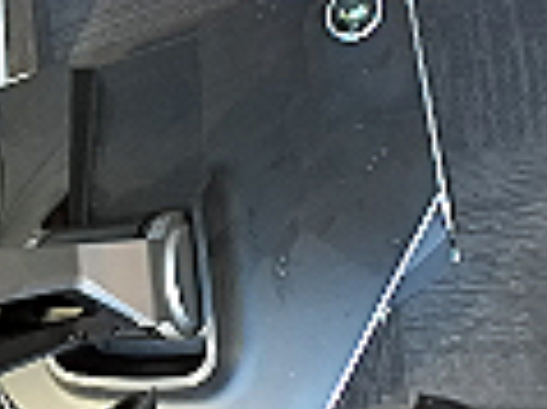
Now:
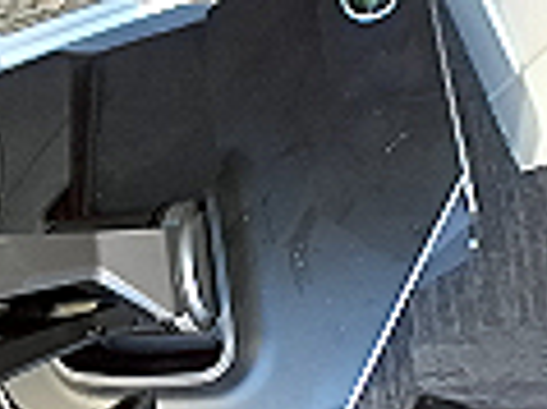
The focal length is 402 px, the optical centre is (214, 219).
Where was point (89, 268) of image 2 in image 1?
[71, 278]
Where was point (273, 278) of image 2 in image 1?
[256, 287]
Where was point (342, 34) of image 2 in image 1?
[326, 52]
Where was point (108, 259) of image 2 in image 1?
[90, 269]
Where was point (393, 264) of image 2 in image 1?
[370, 277]
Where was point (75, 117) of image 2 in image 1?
[75, 128]
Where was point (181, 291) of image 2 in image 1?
[163, 298]
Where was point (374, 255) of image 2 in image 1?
[353, 267]
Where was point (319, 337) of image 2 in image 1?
[299, 346]
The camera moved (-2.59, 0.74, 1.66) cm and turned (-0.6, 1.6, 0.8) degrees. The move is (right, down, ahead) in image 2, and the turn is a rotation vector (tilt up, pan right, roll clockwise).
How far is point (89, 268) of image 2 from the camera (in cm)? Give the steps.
Match in image 1: (71, 278)
Lens distortion: small
With the camera's turn undone = (71, 278) rotated by (0.6, -1.6, -0.8) degrees = (59, 276)
Shift in x = 59 - 89 = -30 px
Pixels from centre = 59 - 214 = -155 px
Depth = (focal length · move right - pixels from centre · move ahead) / shift = (402 · (-2.59) - (-155) · 1.66) / (-30) = (-1041.18 - (-257.3)) / (-30) = -783.88 / (-30) = 26.1 cm
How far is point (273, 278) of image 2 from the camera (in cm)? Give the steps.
Match in image 1: (256, 287)
Lens distortion: small
With the camera's turn undone = (256, 287) rotated by (0.6, -1.6, -0.8) degrees = (246, 282)
Shift in x = 246 - 273 = -27 px
Pixels from centre = 246 - 214 = 32 px
Depth = (focal length · move right - pixels from centre · move ahead) / shift = (402 · (-2.59) - 32 · 1.66) / (-27) = (-1041.18 - 53.12) / (-27) = -1094.3 / (-27) = 40.5 cm
